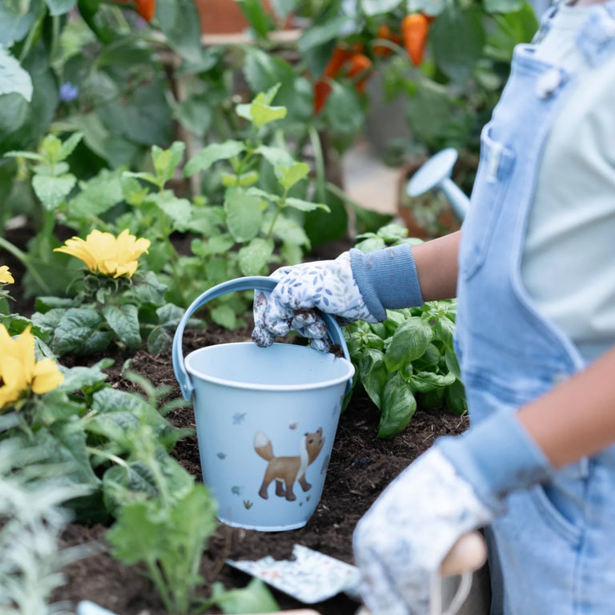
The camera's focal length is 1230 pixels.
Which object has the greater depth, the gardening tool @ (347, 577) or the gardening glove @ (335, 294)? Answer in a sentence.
It would be the gardening glove.
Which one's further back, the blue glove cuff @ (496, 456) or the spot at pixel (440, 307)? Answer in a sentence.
The spot at pixel (440, 307) is further.
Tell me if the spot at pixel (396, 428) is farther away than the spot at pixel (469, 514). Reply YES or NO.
YES
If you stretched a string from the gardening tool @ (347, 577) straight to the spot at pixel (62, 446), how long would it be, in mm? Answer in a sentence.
It comes to 231 mm.
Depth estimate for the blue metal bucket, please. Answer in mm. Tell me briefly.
About 947 mm.
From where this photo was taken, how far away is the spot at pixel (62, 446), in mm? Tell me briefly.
912 mm or so.
